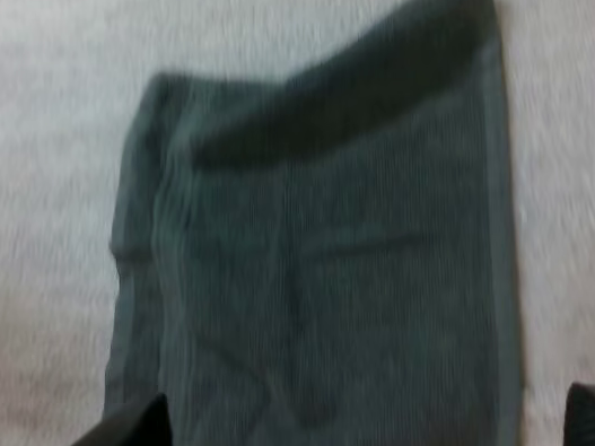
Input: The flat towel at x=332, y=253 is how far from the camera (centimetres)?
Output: 43.0 centimetres
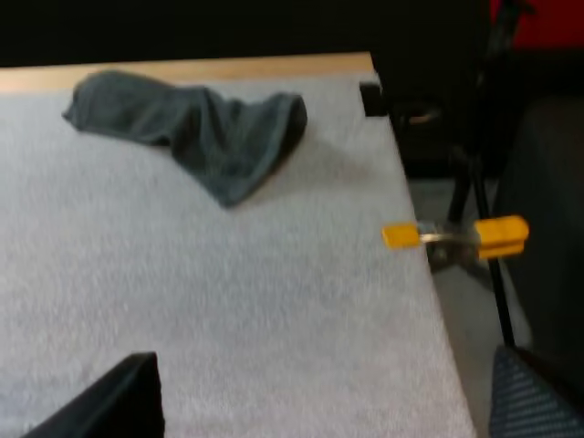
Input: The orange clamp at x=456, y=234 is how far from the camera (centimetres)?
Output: 54.3 centimetres
